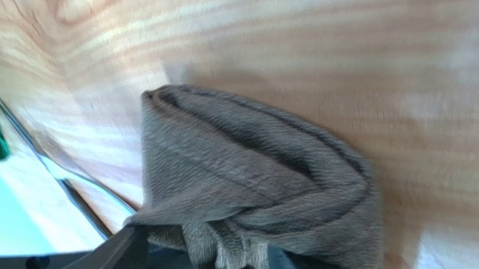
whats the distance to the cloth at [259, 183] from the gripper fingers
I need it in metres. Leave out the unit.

0.037

